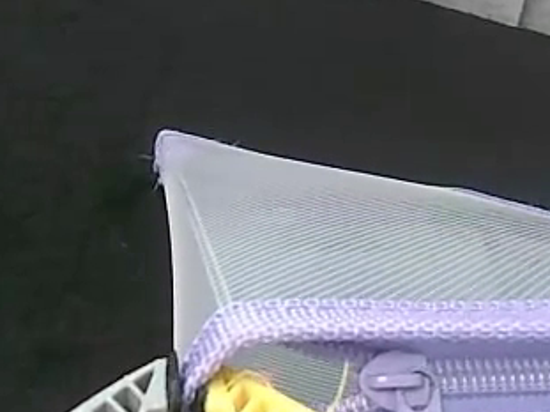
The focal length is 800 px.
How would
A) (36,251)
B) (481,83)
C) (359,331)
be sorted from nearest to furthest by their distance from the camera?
(359,331)
(36,251)
(481,83)

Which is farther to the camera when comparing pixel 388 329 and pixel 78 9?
pixel 78 9

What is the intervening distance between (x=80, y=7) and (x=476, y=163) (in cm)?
19.4

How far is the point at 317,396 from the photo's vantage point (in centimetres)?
15.0

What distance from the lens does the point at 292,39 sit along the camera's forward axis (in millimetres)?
387

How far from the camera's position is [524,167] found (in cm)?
35.8

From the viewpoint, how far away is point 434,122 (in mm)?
364

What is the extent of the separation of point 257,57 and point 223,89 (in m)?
0.029

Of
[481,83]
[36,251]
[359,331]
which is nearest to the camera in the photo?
[359,331]

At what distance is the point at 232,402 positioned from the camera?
12.9 centimetres

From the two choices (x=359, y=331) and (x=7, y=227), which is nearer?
(x=359, y=331)

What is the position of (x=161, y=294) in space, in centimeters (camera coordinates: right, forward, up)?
(-4.0, 28.0, -3.1)

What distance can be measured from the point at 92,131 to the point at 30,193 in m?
0.040

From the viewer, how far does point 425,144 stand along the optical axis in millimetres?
354

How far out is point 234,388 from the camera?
0.134 metres

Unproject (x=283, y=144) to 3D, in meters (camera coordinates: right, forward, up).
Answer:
(0.004, 0.338, 0.026)

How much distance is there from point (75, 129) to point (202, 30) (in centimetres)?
8.9

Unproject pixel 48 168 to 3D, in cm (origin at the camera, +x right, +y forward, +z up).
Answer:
(-8.7, 30.9, 1.4)

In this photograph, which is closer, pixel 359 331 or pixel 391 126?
pixel 359 331

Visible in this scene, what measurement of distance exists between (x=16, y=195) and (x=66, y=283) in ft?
0.146

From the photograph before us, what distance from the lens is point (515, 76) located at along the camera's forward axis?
1.297 feet

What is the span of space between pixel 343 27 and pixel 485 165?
10.3cm

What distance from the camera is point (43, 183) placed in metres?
0.304
